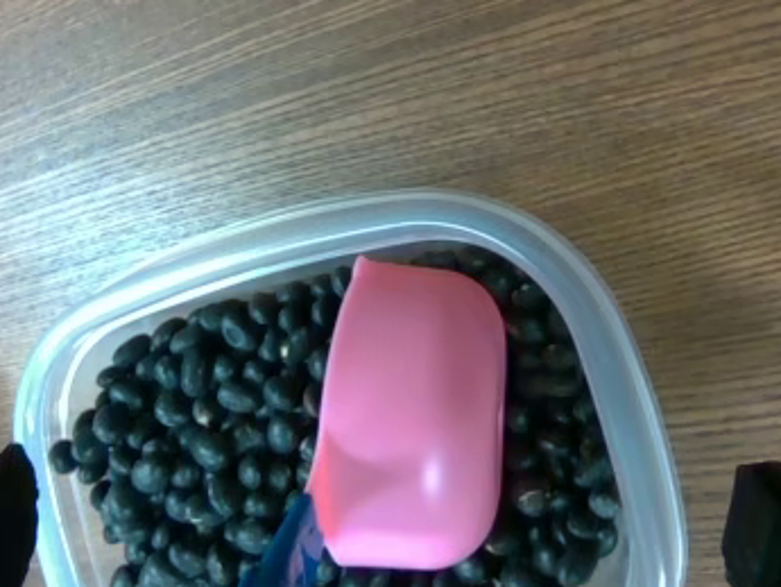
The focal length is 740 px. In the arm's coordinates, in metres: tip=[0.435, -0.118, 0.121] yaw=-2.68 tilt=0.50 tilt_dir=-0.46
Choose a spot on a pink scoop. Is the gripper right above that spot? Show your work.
Pink scoop: at (408, 445)
Going straight down, the gripper lands at: (502, 365)
Error right in the picture ~ -0.017 m
Error up in the picture ~ -0.014 m
Picture right, in the arm's axes = (cos(yaw), sin(yaw)) = (cos(-2.68), sin(-2.68)) = (-0.895, -0.445)
Picture up, in the arm's axes = (-sin(yaw), cos(yaw)) = (0.445, -0.895)
Move = error right * picture right + error up * picture up = -0.017 * (-0.895, -0.445) + (-0.014) * (0.445, -0.895) = (0.009, 0.020) m
Goal = tip + move = (0.435, -0.118) + (0.009, 0.020) = (0.444, -0.098) m
Distance to move = sqrt(0.009**2 + 0.020**2) = 0.022 m
Lined up (within 0.02 m)? 0.022 >= 0.02, so no
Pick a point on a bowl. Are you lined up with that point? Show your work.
Bowl: at (288, 245)
Going straight down, the gripper lands at: (502, 365)
Error right in the picture ~ -0.049 m
Error up in the picture ~ 0.027 m
Picture right, in the arm's axes = (cos(yaw), sin(yaw)) = (cos(-2.68), sin(-2.68)) = (-0.895, -0.445)
Picture up, in the arm's axes = (-sin(yaw), cos(yaw)) = (0.445, -0.895)
Move = error right * picture right + error up * picture up = -0.049 * (-0.895, -0.445) + 0.027 * (0.445, -0.895) = (0.056, -0.002) m
Goal = tip + move = (0.435, -0.118) + (0.056, -0.002) = (0.491, -0.120) m
Distance to move = sqrt(0.056**2 + (-0.002)**2) = 0.056 m
Lined up (within 0.02 m)? 0.056 >= 0.02, so no
